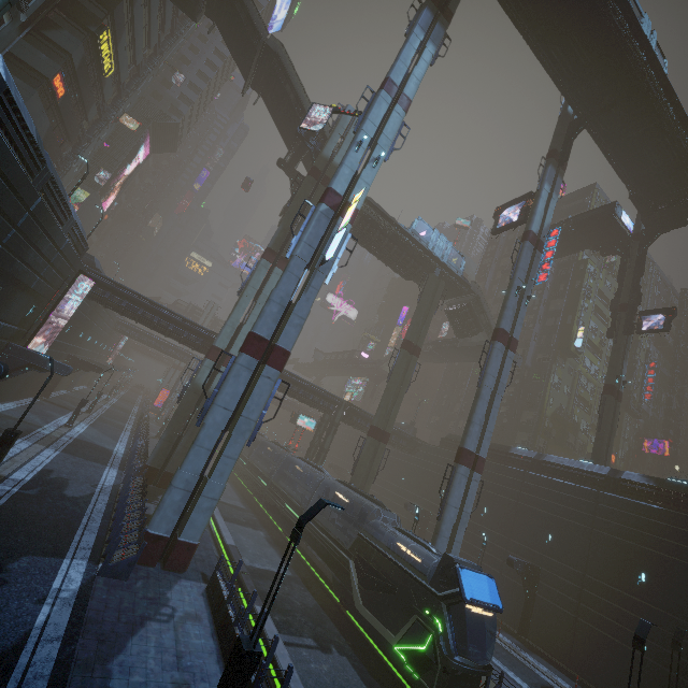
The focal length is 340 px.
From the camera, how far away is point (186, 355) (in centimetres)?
5844

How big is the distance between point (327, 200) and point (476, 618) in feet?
68.6

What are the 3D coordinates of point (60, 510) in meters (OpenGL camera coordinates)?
(-12.24, -7.18, -14.87)

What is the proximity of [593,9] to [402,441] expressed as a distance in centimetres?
4122

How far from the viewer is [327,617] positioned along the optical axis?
59.6 ft

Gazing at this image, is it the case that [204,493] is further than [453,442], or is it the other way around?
[453,442]

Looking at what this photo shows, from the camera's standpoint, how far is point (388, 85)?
21.0 meters

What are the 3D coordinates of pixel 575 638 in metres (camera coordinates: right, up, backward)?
(15.96, -20.26, -23.70)

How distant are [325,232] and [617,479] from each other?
28396 mm

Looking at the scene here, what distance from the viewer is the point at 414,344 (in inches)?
1368

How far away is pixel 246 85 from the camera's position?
34.2 metres

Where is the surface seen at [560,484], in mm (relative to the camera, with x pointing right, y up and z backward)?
(18153, -11756, -28828)

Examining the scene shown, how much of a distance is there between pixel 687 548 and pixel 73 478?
120 ft

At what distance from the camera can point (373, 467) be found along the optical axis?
102 feet

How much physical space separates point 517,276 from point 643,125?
18.5 meters

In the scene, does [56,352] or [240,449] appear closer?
[240,449]

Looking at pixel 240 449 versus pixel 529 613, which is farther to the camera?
pixel 529 613

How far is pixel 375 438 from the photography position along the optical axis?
103 ft

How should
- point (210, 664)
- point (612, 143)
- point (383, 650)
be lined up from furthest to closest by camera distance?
point (612, 143)
point (383, 650)
point (210, 664)

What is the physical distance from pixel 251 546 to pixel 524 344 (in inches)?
1767

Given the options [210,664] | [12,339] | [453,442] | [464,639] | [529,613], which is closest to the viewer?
[210,664]

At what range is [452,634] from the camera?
13.3m

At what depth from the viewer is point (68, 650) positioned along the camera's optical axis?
8.41 m
